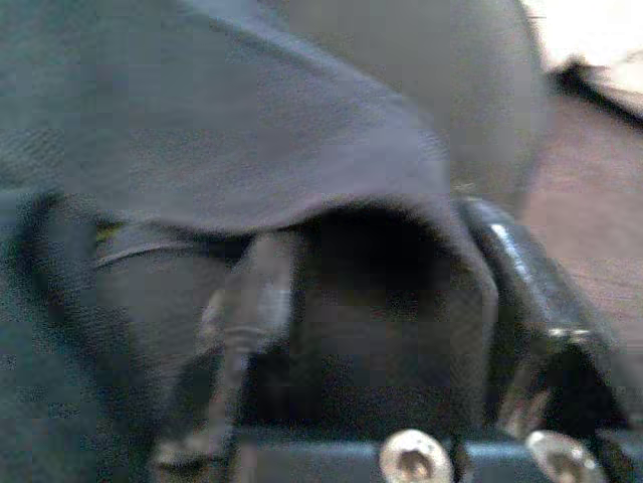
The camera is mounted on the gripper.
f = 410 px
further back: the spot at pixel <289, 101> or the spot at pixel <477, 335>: the spot at pixel <289, 101>
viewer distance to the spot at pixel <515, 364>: 60mm
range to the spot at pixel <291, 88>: 89mm
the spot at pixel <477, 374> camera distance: 67mm
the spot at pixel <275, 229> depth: 74mm
